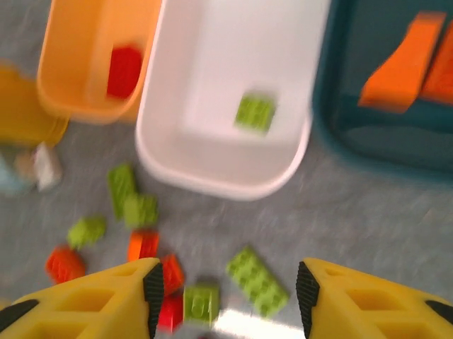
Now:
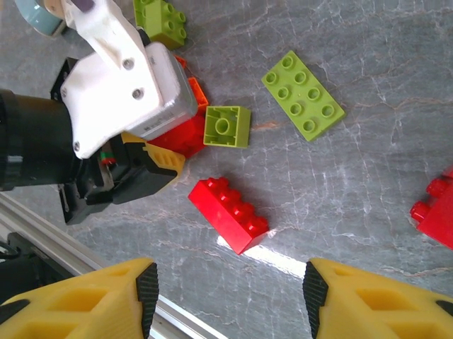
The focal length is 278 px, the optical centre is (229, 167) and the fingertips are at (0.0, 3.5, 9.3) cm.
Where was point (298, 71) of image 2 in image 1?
[252, 267]
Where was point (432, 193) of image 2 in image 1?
out of view
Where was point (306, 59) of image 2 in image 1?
[257, 253]
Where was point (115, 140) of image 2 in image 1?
out of view
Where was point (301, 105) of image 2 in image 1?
[257, 292]
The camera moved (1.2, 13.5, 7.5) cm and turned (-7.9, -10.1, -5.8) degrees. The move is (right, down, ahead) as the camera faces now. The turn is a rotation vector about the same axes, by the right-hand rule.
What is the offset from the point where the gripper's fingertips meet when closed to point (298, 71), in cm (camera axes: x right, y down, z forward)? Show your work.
Match in image 1: (252, 267)
Lens distortion: small
Without the rotation = (252, 267) rotated by (7.9, 10.1, 5.8) degrees = (292, 232)
Shift in y = 232 − 71 = 161 px
Pixels from centre = 232 − 167 = 65 px
Depth = (focal length × move down − pixels from centre × move ahead) ÷ shift = (278 × 13.5 − 65 × 7.5) ÷ 161 = (3753 − 487.5) ÷ 161 = 3265.5 ÷ 161 = 20.3 cm
Right of the camera = (x − centre x) × depth ÷ focal length = (298 − 229) × 20.3 ÷ 278 = 5.0 cm
Down from the camera = (y − centre y) × depth ÷ focal length = (71 − 167) × 20.3 ÷ 278 = -7.0 cm
Offset = (right, down, depth) − fingertips = (5.0, -7.0, 20.3) − (0.0, 3.5, 9.3) = (5.0, -10.5, 11.0) cm
Would closing now pinch that exact spot? no
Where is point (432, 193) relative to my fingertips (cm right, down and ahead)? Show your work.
Match in image 1: out of view, so can't triangulate
Depth by eye ≈ 15.1 cm
Right of the camera ≈ 11.2 cm
Down from the camera ≈ 1.5 cm
Offset = (right, down, depth) − fingertips = (11.2, 1.5, 15.1) − (0.0, 3.5, 9.3) = (11.2, -2.0, 5.8) cm
Would closing now pinch that exact spot? no
